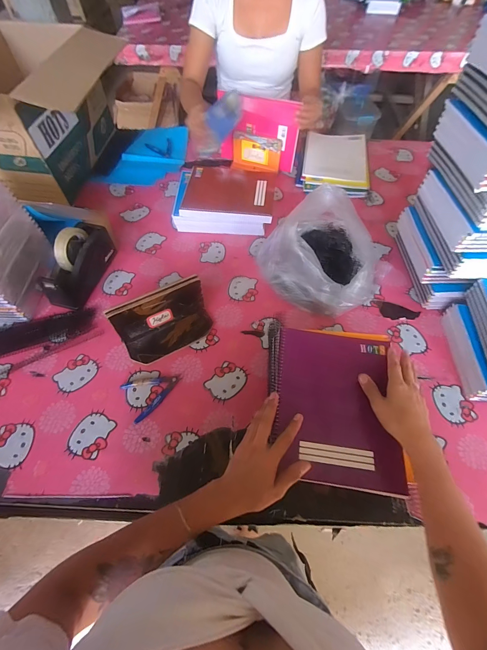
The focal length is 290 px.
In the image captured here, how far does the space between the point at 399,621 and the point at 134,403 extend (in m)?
1.393

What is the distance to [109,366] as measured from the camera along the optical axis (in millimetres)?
651

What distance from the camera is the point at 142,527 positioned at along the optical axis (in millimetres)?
388

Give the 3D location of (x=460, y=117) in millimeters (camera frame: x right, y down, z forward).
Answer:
(403, -385, 547)

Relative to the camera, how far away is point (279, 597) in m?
0.261

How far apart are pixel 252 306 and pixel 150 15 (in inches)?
94.84

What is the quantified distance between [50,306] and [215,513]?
0.628 metres

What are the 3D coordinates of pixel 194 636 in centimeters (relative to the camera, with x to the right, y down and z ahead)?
(-3.7, 23.1, 21.9)

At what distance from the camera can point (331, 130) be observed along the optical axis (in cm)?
214.6

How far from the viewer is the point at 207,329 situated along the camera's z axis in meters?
0.700

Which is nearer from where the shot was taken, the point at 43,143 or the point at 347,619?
the point at 43,143

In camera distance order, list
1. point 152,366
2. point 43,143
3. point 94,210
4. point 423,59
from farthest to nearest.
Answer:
point 423,59, point 94,210, point 43,143, point 152,366

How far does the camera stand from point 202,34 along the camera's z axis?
3.092 feet

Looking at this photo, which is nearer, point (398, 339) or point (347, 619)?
point (398, 339)

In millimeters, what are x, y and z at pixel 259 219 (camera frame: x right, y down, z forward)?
(44, -288, 806)

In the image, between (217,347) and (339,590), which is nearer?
(217,347)

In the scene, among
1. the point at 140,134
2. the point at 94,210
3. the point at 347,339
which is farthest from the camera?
the point at 140,134

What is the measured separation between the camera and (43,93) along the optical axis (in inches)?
30.71

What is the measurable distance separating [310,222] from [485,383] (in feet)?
1.661

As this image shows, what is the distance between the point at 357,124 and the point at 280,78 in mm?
1301

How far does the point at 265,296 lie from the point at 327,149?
66.6 centimetres

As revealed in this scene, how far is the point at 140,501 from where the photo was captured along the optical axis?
0.521m

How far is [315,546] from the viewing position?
123.1 centimetres
